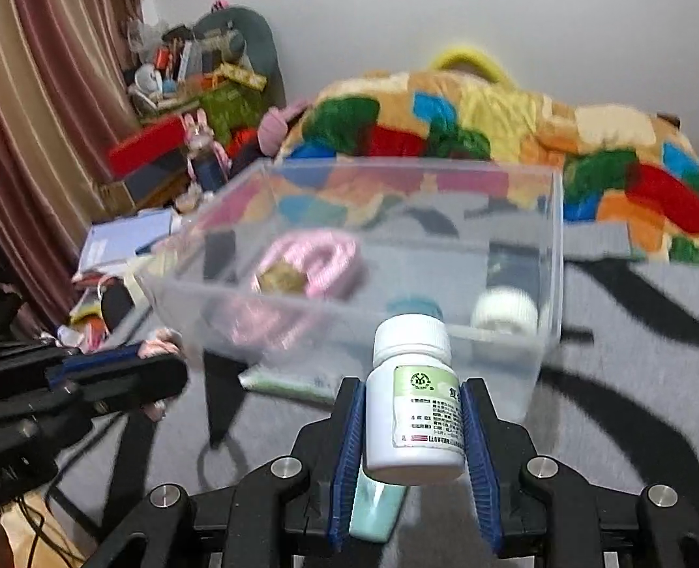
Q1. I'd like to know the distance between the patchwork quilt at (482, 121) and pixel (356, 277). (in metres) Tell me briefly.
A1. The estimated distance from pixel (356, 277) to the patchwork quilt at (482, 121) is 0.619 meters.

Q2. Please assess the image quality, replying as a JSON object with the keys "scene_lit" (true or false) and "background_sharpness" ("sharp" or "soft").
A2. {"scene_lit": true, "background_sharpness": "soft"}

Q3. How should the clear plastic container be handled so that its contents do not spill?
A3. Keep it level and upright.

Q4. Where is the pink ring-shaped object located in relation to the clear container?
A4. The pink ring-shaped object is inside the clear container.

